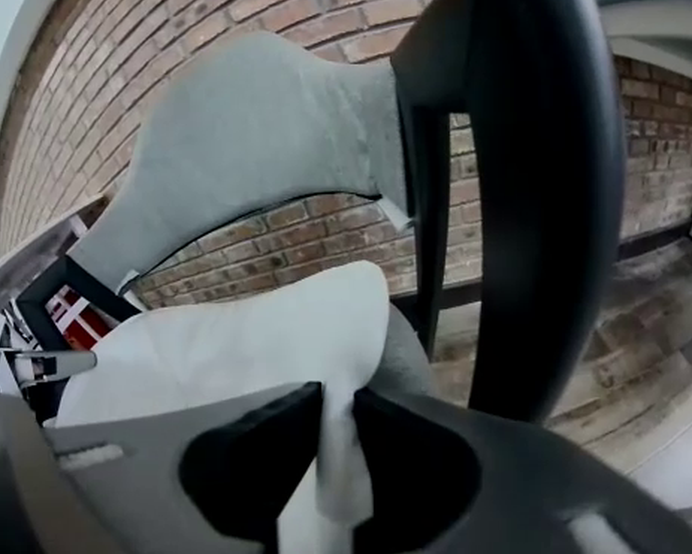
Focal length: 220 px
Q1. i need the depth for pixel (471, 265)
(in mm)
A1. approx. 622 mm

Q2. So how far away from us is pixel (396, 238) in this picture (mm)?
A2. approx. 581 mm

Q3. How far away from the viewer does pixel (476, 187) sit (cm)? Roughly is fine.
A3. approx. 48 cm

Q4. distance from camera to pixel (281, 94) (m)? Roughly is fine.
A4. approx. 0.22 m

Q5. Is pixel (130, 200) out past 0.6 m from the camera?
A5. no

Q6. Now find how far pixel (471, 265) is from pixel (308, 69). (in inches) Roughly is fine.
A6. approx. 25 in

